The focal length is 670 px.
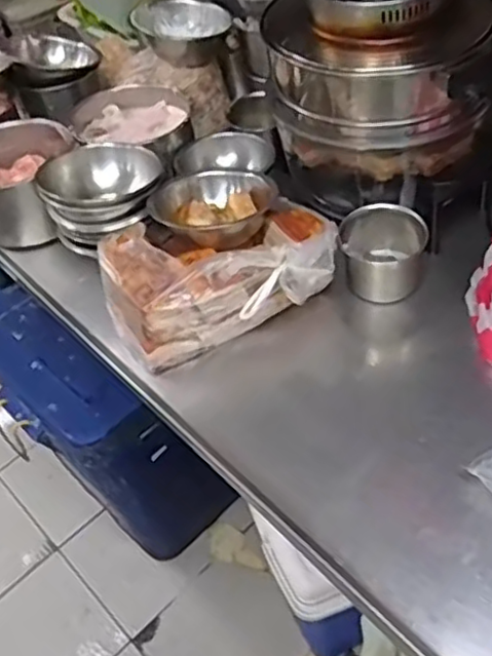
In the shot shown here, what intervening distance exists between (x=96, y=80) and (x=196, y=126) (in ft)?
0.76

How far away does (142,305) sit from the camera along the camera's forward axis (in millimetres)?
825

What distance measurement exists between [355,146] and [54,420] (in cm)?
73.0

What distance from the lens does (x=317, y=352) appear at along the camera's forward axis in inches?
36.47

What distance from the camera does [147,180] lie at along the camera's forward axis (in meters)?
1.02

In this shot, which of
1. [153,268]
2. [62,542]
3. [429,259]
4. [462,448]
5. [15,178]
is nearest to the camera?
[462,448]

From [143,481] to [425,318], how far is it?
0.67m

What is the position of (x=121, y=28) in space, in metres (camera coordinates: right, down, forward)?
(-0.271, -0.662, 1.497)

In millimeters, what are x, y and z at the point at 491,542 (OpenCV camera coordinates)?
(256, 223, 687)

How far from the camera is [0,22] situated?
234.4 cm

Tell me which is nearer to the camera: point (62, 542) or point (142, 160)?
point (142, 160)

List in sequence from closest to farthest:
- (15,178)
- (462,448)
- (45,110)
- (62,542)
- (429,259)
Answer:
(462,448) < (429,259) < (15,178) < (45,110) < (62,542)

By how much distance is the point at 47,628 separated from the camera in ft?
5.20

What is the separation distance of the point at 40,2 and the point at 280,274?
6.805 ft

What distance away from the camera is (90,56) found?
1.30m

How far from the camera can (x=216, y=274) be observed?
0.83m

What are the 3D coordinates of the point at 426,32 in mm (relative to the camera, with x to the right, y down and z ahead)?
(218, -358, 780)

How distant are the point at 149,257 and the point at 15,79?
561 millimetres

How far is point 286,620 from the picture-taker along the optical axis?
4.875 ft

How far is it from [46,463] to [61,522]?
171 mm

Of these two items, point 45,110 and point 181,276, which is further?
point 45,110

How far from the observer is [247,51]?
119.4cm
